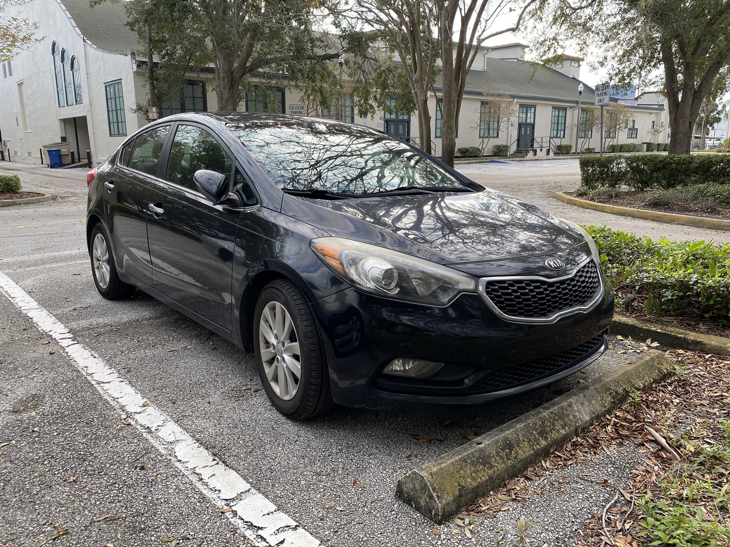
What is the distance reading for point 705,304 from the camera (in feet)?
13.2

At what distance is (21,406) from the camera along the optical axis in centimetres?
323

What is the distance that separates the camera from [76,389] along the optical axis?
3418 millimetres

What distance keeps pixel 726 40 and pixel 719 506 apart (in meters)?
14.8

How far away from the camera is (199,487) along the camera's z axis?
2.47 m

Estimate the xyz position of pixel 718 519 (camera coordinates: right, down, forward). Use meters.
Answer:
(1.36, 0.94, 2.18)

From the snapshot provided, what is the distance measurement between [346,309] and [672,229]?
892cm

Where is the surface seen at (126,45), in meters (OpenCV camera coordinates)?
(-11.23, -10.73, 26.73)

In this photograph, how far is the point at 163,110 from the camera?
25391mm

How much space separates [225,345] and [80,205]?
1131cm

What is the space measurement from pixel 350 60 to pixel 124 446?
76.6 feet

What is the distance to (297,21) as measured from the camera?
18.1 m

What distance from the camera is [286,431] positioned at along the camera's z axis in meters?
2.95

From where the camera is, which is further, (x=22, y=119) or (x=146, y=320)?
(x=22, y=119)

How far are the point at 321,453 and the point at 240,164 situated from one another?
1.74 meters

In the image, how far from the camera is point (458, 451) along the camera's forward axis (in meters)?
2.44

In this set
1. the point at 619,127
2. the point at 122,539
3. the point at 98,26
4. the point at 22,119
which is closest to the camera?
the point at 122,539

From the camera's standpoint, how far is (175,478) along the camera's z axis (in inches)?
100.0

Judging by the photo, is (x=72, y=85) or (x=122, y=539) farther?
(x=72, y=85)

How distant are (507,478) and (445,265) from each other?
96 cm

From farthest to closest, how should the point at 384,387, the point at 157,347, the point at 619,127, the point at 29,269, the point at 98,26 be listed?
1. the point at 619,127
2. the point at 98,26
3. the point at 29,269
4. the point at 157,347
5. the point at 384,387

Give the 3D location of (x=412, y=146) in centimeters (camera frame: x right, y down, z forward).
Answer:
(37, -100, 447)
